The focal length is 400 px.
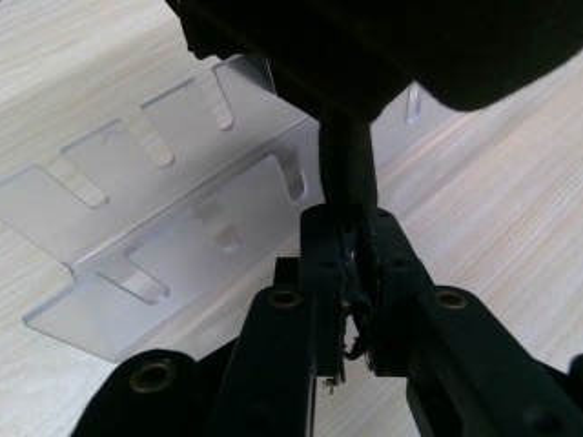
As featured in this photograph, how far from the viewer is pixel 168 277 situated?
163mm

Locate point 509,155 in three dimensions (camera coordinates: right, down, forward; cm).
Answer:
(12.7, -3.7, 22.3)

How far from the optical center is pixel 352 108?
89 millimetres

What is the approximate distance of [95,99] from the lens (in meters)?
0.288

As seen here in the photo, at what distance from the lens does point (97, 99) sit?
0.288 meters

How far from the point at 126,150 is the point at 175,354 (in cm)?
14.6

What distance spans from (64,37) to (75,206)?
0.221 m

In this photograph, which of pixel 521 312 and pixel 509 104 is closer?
pixel 521 312

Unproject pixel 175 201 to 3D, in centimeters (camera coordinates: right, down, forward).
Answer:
(-6.6, -1.0, 22.8)

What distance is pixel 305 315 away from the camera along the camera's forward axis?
69mm

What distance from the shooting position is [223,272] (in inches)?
7.46

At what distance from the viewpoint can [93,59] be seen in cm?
31.3

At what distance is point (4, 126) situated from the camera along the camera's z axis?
0.932 ft

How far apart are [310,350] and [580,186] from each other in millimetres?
217

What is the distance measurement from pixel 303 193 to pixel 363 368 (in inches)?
3.33

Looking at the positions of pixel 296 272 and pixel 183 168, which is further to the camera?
pixel 183 168
